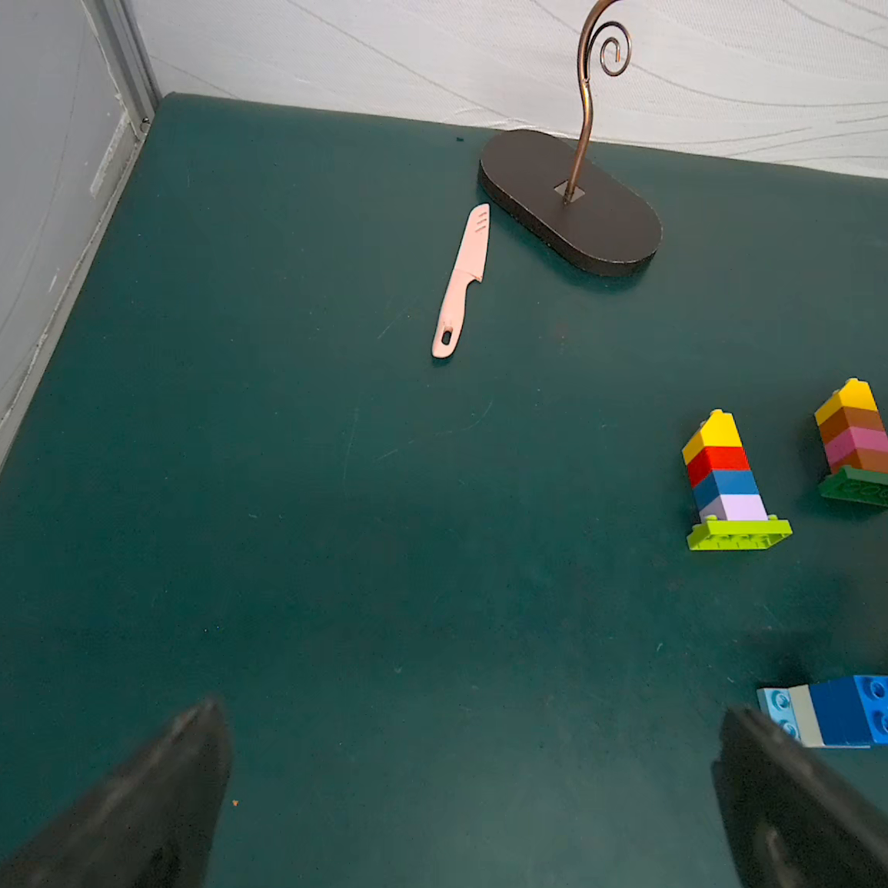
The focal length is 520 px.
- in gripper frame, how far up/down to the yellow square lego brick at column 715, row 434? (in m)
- 0.083 m down.
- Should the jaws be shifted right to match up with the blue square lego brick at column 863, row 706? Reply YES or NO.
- YES.
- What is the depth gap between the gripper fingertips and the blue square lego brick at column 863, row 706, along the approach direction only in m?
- 0.132 m.
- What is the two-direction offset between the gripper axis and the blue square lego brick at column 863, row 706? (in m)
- 0.217 m to the right, 0.161 m down.
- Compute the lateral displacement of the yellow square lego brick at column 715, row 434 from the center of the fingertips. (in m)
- 0.187 m to the right.
